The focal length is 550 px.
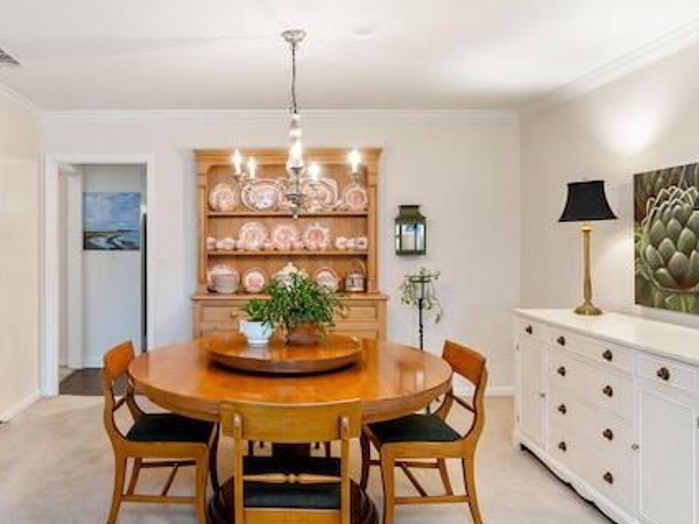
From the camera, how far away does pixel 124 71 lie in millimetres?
3468

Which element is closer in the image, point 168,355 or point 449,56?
point 168,355

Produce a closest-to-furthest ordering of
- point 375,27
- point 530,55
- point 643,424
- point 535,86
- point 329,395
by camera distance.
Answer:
point 329,395 → point 643,424 → point 375,27 → point 530,55 → point 535,86

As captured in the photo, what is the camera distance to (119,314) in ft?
19.0

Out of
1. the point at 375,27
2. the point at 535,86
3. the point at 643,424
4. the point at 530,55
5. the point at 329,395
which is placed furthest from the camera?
the point at 535,86

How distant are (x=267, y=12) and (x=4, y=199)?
2.53m

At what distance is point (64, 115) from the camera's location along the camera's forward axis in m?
4.44

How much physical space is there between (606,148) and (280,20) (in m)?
2.27

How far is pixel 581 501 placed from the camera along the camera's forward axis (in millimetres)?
2932

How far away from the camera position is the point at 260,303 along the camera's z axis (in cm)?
272

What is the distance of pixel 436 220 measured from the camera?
4814mm

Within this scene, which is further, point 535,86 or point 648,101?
point 535,86

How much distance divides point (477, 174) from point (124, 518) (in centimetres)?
376

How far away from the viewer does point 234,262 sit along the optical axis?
468 cm

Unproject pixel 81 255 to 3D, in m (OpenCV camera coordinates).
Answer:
(-2.92, -0.07, 5.72)

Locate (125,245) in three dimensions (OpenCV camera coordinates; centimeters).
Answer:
(-246, -18, 582)

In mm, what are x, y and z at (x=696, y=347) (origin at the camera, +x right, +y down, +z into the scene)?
(1420, 357, 2412)

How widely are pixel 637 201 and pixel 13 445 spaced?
13.7ft

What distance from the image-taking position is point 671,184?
124 inches

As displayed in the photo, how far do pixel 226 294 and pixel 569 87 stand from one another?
295cm

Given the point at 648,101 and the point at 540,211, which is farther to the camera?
the point at 540,211

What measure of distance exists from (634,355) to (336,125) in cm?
299

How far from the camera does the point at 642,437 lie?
2480 mm
